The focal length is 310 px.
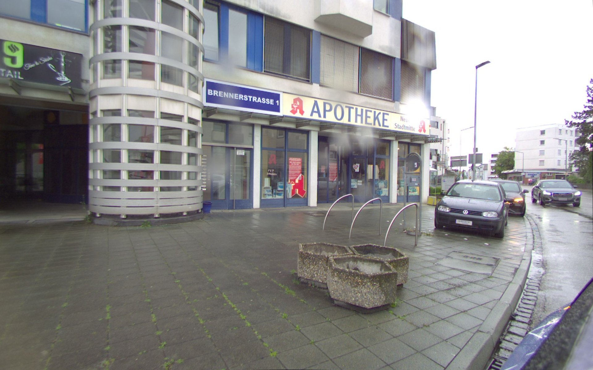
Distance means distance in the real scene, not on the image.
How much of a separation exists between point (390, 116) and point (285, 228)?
939 centimetres

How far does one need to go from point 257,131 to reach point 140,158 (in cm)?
468

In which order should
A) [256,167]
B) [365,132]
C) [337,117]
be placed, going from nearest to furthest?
[256,167], [337,117], [365,132]

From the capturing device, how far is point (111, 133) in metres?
8.96

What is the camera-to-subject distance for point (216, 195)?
1226cm

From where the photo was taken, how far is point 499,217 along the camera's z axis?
7.80 m

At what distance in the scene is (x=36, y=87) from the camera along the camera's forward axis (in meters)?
7.87

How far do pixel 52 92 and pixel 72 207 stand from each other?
437 centimetres

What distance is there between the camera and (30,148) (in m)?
14.2

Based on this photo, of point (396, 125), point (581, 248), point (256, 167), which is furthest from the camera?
point (396, 125)

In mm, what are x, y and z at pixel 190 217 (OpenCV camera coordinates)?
(-2686, 917, 8067)

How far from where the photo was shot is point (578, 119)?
4456cm

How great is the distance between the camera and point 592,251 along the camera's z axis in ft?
21.7

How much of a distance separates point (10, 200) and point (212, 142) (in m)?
10.0

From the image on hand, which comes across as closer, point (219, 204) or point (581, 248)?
point (581, 248)

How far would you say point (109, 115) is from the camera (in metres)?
8.84

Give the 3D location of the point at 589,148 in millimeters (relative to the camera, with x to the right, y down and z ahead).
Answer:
(42791, -4641, 44236)

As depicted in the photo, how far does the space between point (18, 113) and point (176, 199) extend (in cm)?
1100

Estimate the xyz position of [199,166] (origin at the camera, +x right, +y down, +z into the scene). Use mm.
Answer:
(-2579, -390, 8516)

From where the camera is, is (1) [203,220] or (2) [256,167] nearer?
(1) [203,220]

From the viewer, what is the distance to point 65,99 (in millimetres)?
8194

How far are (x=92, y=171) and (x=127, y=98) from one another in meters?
2.17

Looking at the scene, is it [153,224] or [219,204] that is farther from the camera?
[219,204]
